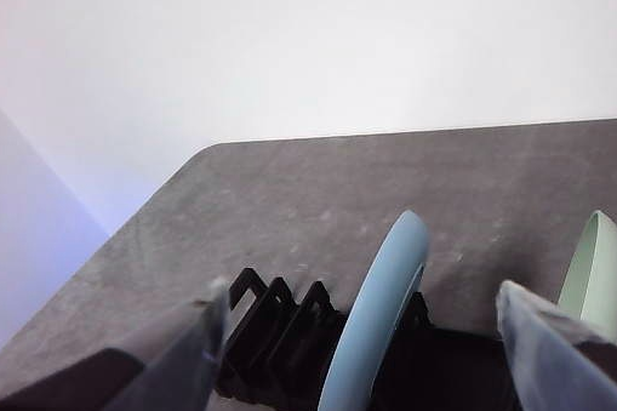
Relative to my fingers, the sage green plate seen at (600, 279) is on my right.
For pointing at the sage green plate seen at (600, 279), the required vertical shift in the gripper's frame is down.
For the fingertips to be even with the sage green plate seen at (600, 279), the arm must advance 16 cm.
